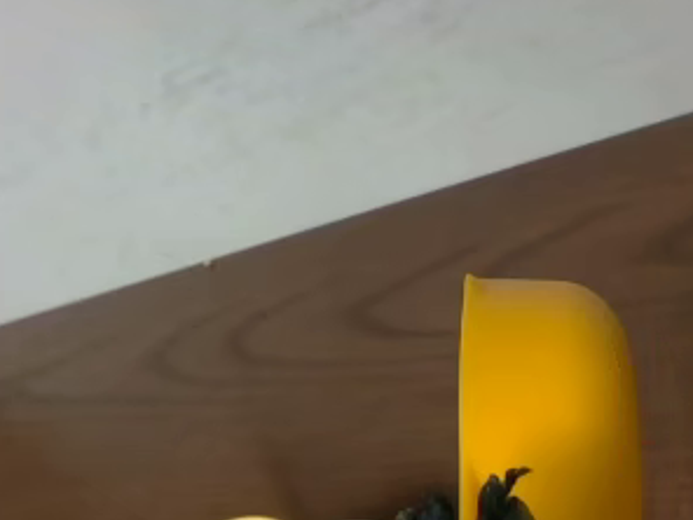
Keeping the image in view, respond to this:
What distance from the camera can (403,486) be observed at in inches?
14.74

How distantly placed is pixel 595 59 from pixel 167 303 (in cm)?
40.9

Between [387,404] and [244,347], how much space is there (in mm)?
158

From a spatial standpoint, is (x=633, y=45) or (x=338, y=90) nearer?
(x=633, y=45)

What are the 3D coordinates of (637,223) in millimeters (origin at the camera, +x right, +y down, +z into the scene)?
(159, -20, 398)

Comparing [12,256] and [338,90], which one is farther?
[12,256]

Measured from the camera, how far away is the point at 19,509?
0.582 m

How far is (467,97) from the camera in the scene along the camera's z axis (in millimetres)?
476

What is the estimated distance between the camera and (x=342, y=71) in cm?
49.0

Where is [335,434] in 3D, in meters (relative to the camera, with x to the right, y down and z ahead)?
(-0.004, 0.099, 0.430)

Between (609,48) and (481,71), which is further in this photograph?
(481,71)

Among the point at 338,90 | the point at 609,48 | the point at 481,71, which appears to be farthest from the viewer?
the point at 338,90

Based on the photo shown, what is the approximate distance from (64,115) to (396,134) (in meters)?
0.255

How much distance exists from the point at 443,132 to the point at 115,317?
0.369 metres

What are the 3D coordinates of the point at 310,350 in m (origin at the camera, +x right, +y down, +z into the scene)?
(-0.022, 0.059, 0.501)

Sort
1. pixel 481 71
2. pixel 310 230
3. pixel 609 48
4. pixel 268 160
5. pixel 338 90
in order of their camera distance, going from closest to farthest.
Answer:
pixel 609 48 → pixel 481 71 → pixel 338 90 → pixel 268 160 → pixel 310 230

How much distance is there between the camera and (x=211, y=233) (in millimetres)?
641

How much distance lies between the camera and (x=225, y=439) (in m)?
0.490

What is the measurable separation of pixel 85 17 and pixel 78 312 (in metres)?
0.332

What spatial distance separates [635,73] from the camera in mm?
430

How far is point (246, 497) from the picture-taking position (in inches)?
17.29

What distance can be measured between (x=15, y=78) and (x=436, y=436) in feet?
1.341

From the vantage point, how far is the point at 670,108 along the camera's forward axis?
43.8 centimetres
